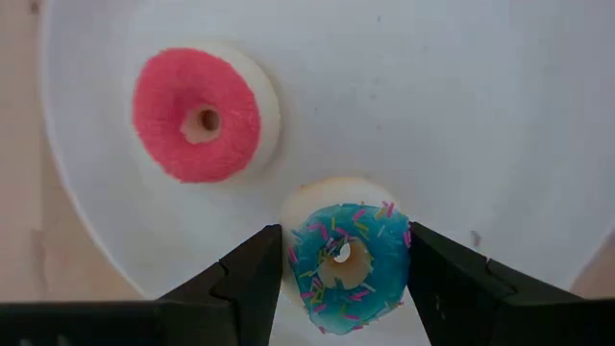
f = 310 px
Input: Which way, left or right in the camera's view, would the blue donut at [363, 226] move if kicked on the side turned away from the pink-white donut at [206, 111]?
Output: left
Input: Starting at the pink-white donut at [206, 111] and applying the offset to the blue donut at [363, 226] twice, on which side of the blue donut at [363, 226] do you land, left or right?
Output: right
